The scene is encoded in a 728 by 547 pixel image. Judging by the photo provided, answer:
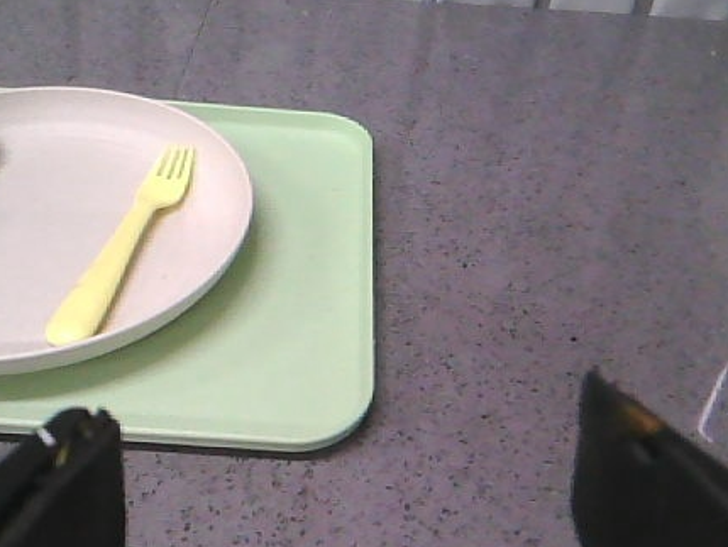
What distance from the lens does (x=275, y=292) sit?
41.7 cm

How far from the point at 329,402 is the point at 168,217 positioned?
0.509 ft

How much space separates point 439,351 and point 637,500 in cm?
30.1

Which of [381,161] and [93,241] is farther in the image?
[381,161]

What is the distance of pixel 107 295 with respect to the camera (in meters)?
0.40

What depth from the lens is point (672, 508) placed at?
0.09 m

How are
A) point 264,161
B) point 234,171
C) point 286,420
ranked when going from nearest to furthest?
1. point 286,420
2. point 234,171
3. point 264,161

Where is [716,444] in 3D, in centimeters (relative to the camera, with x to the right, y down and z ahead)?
(15.1, 7.3, 37.2)

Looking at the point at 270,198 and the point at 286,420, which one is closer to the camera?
the point at 286,420

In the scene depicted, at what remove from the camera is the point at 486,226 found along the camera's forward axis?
1.561 ft

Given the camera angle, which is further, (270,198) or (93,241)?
(270,198)

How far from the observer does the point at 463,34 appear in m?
0.67

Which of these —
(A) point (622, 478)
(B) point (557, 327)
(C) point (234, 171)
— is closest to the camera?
(A) point (622, 478)

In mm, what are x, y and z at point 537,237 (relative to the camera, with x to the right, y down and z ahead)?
(97, -20, 471)

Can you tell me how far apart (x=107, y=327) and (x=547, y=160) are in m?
0.29

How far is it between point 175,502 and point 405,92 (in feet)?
1.16

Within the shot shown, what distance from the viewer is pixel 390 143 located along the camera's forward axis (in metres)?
0.54

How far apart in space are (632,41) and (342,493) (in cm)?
49.4

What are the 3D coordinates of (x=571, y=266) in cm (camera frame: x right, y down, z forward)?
(11.1, -0.4, 45.4)

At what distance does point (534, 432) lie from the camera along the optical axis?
36.7 cm

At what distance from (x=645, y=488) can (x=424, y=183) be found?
16.35 inches

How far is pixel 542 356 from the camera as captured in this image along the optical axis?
1.319ft

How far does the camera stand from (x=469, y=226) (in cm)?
47.5
